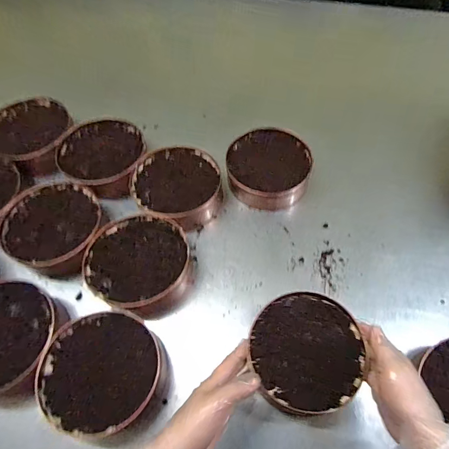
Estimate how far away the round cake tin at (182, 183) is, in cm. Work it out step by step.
Endpoints: (130, 189), (222, 189)
Real span ≈ 16.3 cm
Span in pixels = 222 - 130 = 92 px
Focal length ≈ 340 px
Distance = focal length * real span / span in pixels = 340 * 16.3 / 92 = 60.2 cm
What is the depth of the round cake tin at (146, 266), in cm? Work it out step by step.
Endpoints: (81, 268), (196, 268)
Real span ≈ 17.8 cm
Span in pixels = 196 - 81 = 115 px
Distance = focal length * real span / span in pixels = 340 * 17.8 / 115 = 52.6 cm
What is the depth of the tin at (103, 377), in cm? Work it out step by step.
Endpoints: (35, 377), (172, 377)
Real span ≈ 18.2 cm
Span in pixels = 172 - 35 = 137 px
Distance = focal length * real span / span in pixels = 340 * 18.2 / 137 = 45.2 cm
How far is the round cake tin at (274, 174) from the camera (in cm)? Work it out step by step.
Endpoints: (226, 169), (312, 169)
Real span ≈ 15.7 cm
Span in pixels = 312 - 226 = 86 px
Distance = focal length * real span / span in pixels = 340 * 15.7 / 86 = 62.1 cm
